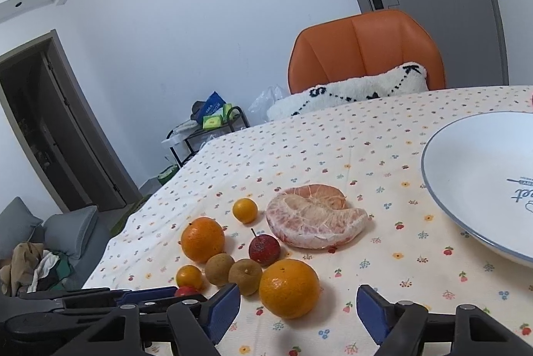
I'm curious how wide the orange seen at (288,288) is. 3.8 centimetres
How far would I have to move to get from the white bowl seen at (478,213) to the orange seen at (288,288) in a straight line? 15.1 centimetres
